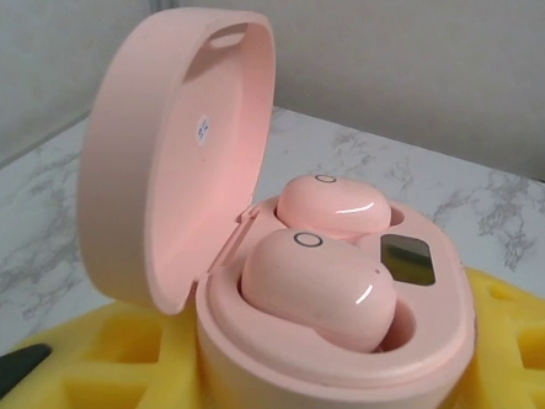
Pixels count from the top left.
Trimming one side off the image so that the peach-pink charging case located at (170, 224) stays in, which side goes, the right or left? Right
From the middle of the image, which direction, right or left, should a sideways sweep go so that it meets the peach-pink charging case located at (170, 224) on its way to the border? Left
